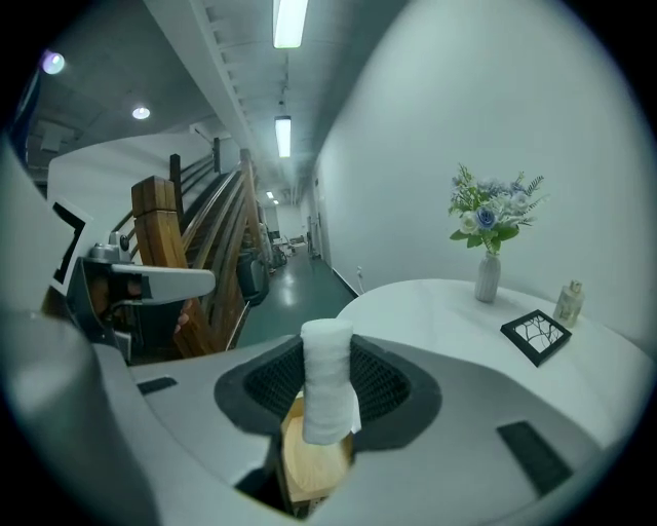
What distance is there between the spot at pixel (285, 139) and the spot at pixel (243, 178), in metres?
0.8
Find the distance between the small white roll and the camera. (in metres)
0.1
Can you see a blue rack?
no
